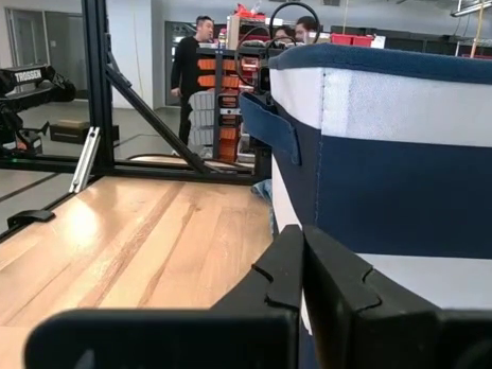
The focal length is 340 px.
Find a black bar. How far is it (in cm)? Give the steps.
Pixel: (126, 91)
Edges: (106, 69), (205, 173)
Apparent span = sqrt((205 - 106)^2 + (173 - 69)^2) = 144 px
Physical span ≈ 29.4 cm
Distance = focal length * physical span / apparent span = 340 * 29.4 / 144 = 69.4 cm
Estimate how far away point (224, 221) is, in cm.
58.8
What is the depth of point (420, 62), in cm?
16.5
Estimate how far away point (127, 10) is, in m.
4.281
